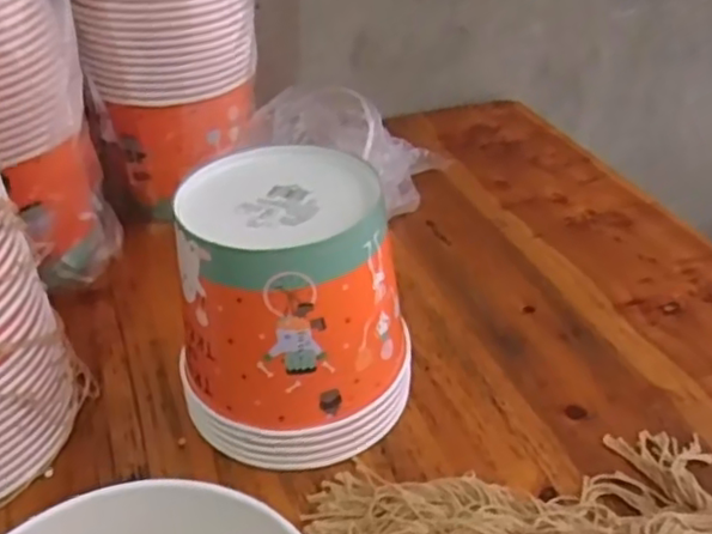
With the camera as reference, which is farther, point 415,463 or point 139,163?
point 139,163

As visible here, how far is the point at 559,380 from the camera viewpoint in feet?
1.837

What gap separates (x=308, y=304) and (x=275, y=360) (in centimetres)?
4.4

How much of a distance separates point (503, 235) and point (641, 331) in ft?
0.553

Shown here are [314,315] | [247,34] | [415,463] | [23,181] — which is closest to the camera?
[314,315]

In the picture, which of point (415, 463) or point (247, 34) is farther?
point (247, 34)

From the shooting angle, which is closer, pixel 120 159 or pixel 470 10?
pixel 120 159

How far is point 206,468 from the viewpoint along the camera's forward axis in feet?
1.658

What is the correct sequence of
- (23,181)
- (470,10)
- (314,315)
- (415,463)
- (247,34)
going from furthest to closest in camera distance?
(470,10)
(247,34)
(23,181)
(415,463)
(314,315)

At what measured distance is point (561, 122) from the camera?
1045 mm

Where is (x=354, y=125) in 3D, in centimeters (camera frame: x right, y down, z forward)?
(-0.1, -12.3, 65.1)

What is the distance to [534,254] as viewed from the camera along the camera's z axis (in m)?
0.697

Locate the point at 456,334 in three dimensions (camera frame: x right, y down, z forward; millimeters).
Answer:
(81, 54, 602)

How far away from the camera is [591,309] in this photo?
0.629 metres

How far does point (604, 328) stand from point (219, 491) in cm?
38.9

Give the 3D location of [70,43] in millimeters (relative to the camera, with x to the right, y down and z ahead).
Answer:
(-217, -169, 566)

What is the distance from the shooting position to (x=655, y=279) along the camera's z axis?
65.9 cm

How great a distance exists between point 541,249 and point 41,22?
0.462 meters

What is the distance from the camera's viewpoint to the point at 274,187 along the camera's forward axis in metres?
0.494

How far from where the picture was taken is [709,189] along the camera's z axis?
1199 millimetres

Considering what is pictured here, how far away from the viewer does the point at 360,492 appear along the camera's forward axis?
0.473 m

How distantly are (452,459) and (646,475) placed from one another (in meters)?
0.124

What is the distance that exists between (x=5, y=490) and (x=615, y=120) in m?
0.924
